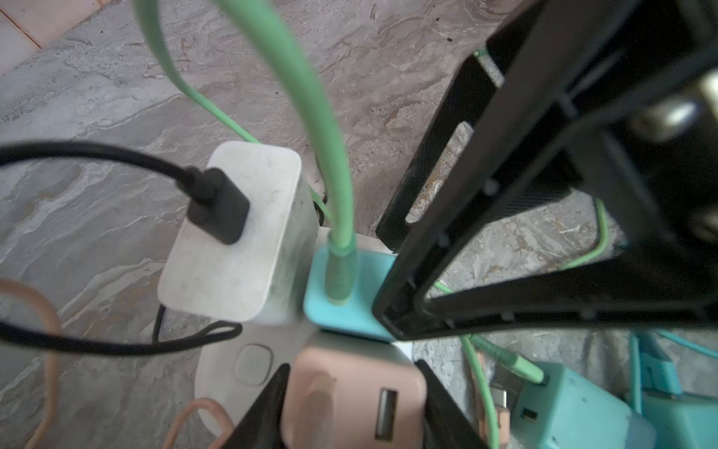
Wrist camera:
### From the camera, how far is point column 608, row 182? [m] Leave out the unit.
0.047

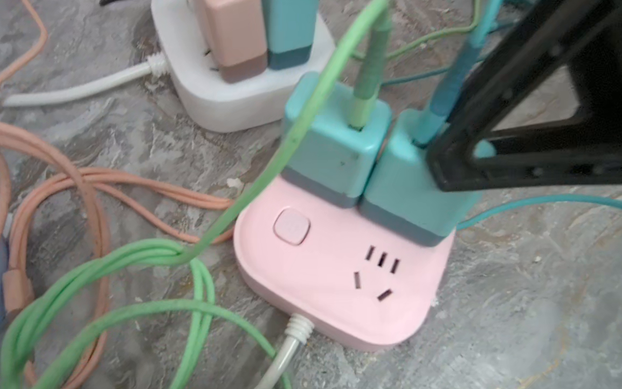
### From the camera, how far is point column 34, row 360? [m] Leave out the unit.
0.158

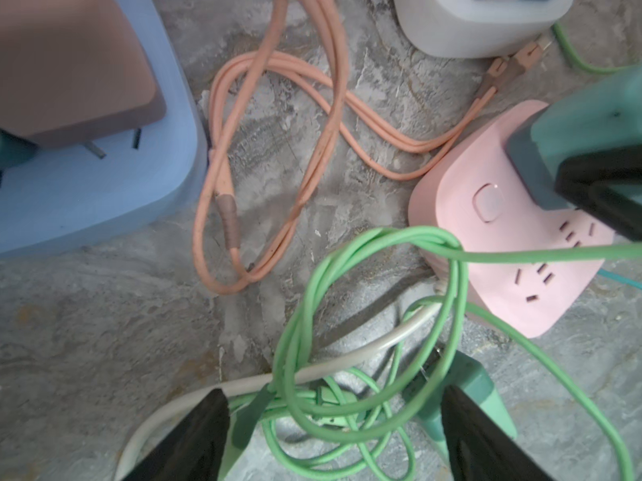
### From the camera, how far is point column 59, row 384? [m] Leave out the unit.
0.120

